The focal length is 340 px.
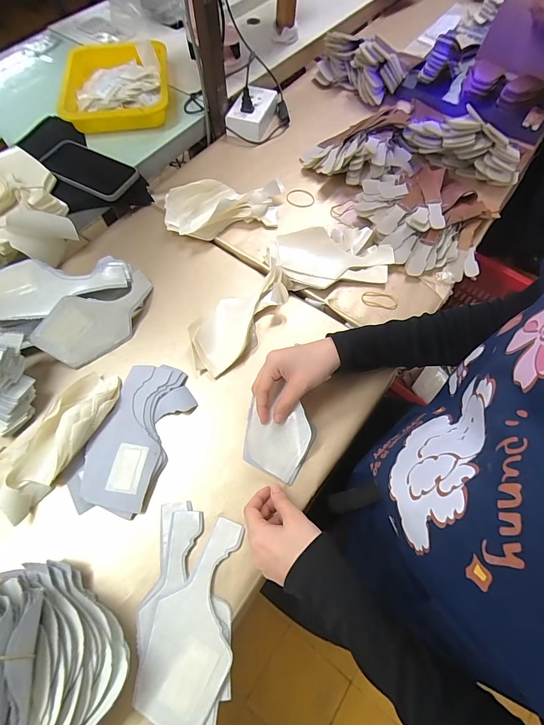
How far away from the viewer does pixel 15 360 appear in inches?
16.47

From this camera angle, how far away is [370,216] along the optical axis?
1.856 feet

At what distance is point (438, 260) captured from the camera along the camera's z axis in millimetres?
538

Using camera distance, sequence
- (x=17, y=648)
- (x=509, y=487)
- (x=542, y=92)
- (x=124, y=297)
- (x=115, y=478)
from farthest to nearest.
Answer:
(x=542, y=92) → (x=124, y=297) → (x=115, y=478) → (x=17, y=648) → (x=509, y=487)

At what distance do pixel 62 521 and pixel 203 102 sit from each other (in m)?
0.758

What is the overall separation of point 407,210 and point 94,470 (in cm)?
58.5

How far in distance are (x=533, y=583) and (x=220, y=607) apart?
30.9 centimetres

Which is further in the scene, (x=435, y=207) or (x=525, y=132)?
(x=525, y=132)

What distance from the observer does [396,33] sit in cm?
95.5

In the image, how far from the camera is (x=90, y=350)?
1.556ft

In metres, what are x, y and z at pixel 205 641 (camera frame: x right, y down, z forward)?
(-0.067, 0.281, 0.344)

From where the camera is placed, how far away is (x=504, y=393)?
0.807ft

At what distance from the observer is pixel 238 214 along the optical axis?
22.66 inches

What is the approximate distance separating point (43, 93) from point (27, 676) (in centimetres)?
96.9

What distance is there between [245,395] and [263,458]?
0.302ft

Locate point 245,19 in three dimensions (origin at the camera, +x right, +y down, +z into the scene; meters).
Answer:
(-0.065, -0.841, 0.839)

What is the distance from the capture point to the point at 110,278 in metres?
0.475

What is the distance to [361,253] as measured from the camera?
55.5cm

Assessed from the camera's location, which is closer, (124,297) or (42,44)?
(124,297)

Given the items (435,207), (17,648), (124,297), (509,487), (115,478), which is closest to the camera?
(509,487)

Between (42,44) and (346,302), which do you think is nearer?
(346,302)

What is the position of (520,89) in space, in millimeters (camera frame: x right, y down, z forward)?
(487, -535, 672)
